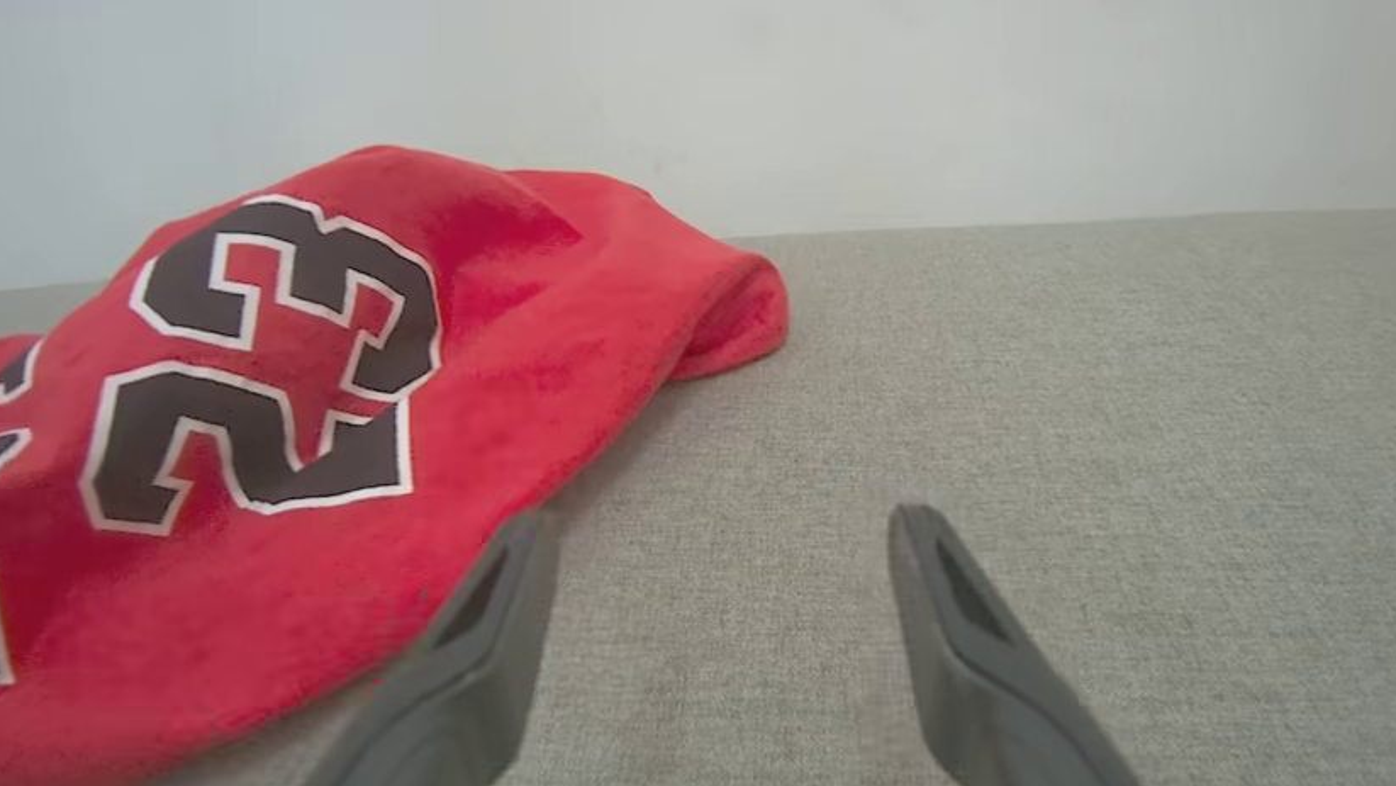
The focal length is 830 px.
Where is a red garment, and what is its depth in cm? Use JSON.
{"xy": [26, 603], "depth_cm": 16.2}
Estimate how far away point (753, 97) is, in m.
0.514
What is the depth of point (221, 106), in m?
0.539
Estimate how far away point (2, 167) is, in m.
0.574
